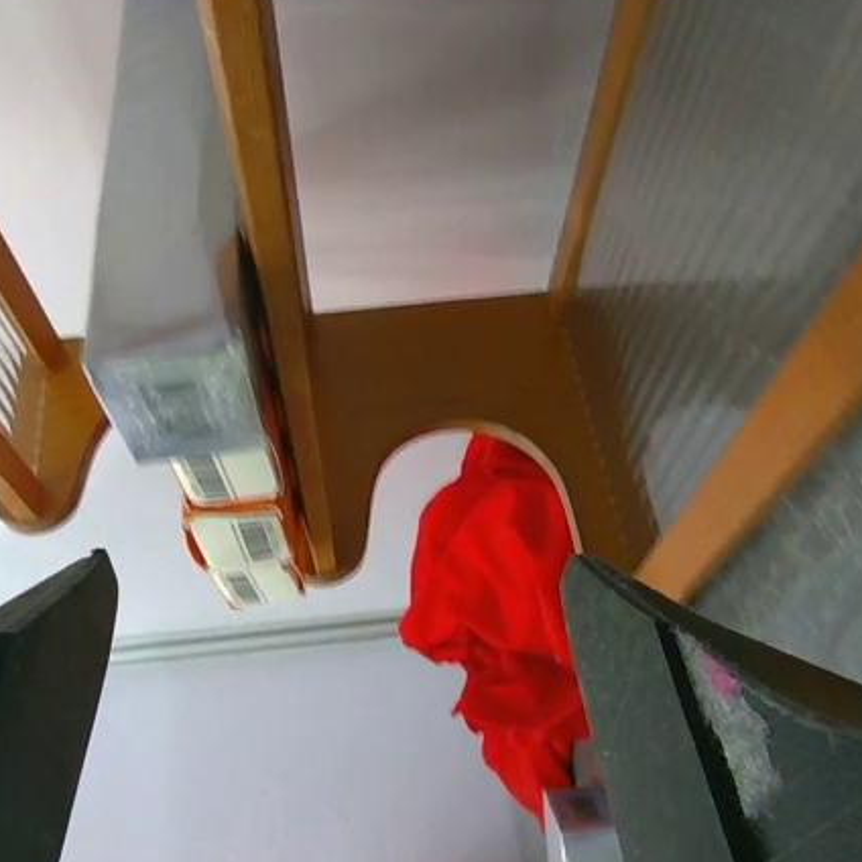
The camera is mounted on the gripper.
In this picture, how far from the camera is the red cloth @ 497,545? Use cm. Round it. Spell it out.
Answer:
fifty centimetres
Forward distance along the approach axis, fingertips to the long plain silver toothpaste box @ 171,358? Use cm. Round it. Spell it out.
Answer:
five centimetres
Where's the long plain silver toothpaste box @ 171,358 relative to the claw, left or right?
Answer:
left
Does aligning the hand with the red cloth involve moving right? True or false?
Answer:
true
